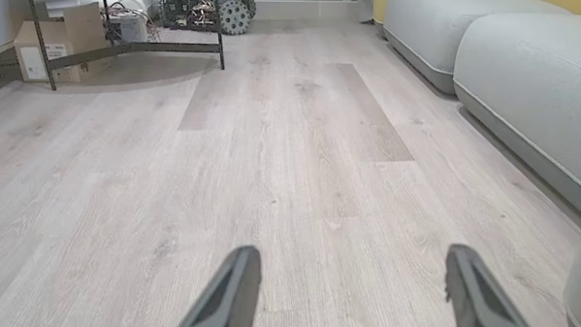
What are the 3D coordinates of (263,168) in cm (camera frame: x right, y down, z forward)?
(-7.4, 1.4, 135.8)

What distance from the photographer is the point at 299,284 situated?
888 millimetres

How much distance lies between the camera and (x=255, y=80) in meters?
2.160

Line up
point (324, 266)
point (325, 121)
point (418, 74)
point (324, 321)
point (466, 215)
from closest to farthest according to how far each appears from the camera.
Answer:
point (324, 321) → point (324, 266) → point (466, 215) → point (325, 121) → point (418, 74)

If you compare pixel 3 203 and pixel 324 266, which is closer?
pixel 324 266

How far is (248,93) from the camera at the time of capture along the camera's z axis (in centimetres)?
200.0

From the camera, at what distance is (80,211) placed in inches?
46.81

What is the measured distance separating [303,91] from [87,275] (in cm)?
125.3

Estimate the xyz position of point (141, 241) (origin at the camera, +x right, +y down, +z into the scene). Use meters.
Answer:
(-0.314, 0.166, 1.057)

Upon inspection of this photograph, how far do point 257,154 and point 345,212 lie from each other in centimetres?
41.0

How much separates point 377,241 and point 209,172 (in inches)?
21.58

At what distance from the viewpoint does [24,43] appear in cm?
209.5

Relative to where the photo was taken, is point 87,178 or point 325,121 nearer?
point 87,178

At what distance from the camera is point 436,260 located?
929 millimetres

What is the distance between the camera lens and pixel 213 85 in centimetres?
211.2

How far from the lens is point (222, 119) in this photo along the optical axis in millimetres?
1725

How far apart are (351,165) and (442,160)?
27.4 cm

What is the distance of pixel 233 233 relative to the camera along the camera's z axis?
41.89 inches

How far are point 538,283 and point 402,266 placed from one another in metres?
0.266

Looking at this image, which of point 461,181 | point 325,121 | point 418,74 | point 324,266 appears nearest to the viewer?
point 324,266

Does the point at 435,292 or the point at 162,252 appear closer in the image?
the point at 435,292

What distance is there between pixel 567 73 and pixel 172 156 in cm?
108.9

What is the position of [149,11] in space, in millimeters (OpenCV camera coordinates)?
(-900, -987, 3337)
